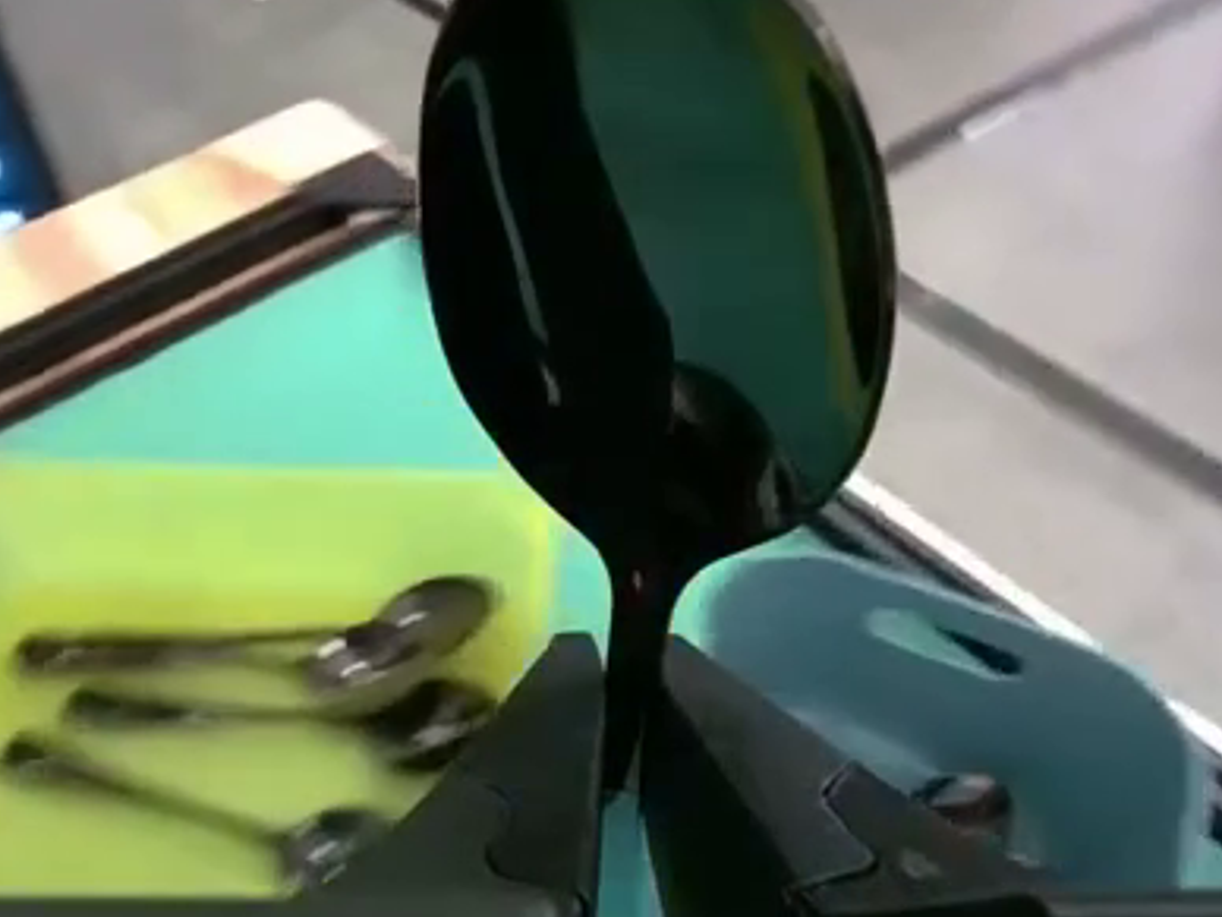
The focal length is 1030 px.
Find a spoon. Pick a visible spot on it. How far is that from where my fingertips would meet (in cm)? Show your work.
Where the fingertips would meet: at (646, 686), depth ~ 10.9 cm
Spoon: at (659, 285), depth ~ 8.3 cm
Ahead = object depth - fingertip depth = 8.3 - 10.9 = -2.6 cm
Right of the fingertips ~ -0.1 cm
Down from the fingertips ~ -3.7 cm
Distance = sqrt(ahead**2 + right**2 + down**2) = sqrt((-2.6)**2 + (-0.1)**2 + (-3.7)**2) = 4.5 cm
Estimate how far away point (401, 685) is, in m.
0.375
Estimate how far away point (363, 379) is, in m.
0.496
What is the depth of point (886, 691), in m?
0.347
